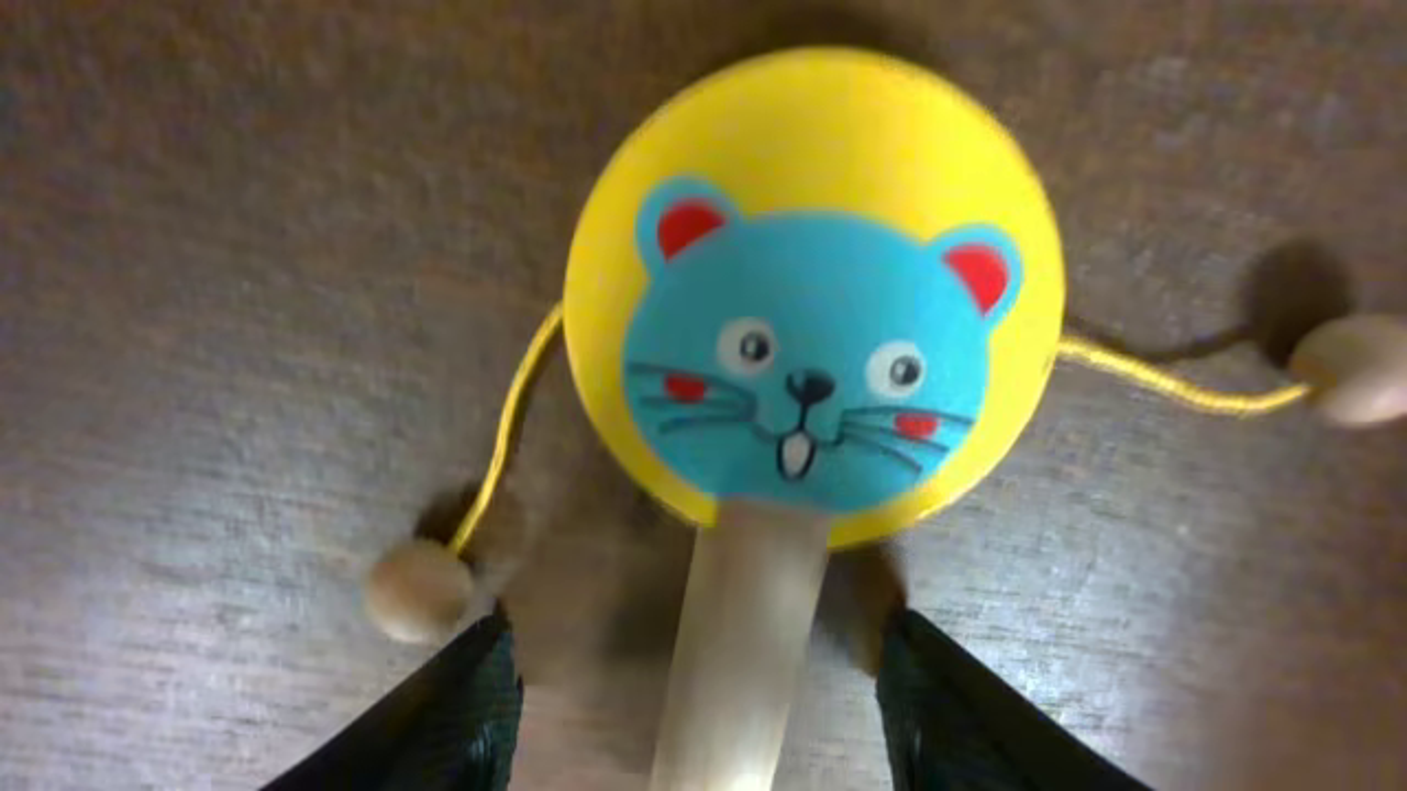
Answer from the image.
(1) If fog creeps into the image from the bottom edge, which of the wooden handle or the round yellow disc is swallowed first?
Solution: The wooden handle.
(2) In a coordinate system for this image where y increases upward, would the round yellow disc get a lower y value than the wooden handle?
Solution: No.
